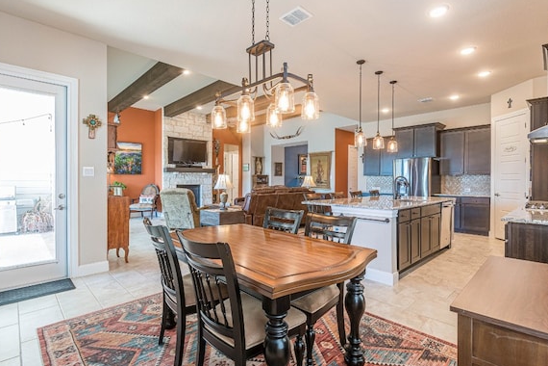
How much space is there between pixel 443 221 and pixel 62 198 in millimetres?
5340

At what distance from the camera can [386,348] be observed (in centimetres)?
203

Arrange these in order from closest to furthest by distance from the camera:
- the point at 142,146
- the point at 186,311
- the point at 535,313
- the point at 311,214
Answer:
the point at 535,313 → the point at 186,311 → the point at 311,214 → the point at 142,146

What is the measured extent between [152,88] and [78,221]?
3.32 m

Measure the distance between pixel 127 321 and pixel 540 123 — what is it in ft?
16.8

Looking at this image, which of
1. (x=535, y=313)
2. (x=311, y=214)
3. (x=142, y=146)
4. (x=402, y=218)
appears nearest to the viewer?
(x=535, y=313)

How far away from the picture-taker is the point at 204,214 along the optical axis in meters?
4.83

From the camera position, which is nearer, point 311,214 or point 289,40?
point 311,214

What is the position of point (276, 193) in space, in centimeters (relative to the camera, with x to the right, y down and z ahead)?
(4, 21, 585)

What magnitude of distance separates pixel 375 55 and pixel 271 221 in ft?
9.23

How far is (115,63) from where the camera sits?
504cm

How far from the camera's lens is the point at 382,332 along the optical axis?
2.23 m

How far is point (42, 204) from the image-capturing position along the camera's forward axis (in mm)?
3230

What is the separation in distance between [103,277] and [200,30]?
3.08 meters

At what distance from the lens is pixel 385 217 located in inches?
130

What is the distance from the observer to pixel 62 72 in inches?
129

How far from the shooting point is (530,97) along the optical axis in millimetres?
4896

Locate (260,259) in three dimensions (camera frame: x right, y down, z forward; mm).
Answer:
(-79, 430, 1611)

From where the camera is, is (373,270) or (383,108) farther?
(383,108)

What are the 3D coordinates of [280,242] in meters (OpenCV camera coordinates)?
(0.04, 0.42, 2.05)

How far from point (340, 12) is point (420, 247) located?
119 inches

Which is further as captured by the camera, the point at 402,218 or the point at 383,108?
the point at 383,108

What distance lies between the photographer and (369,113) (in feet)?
23.6
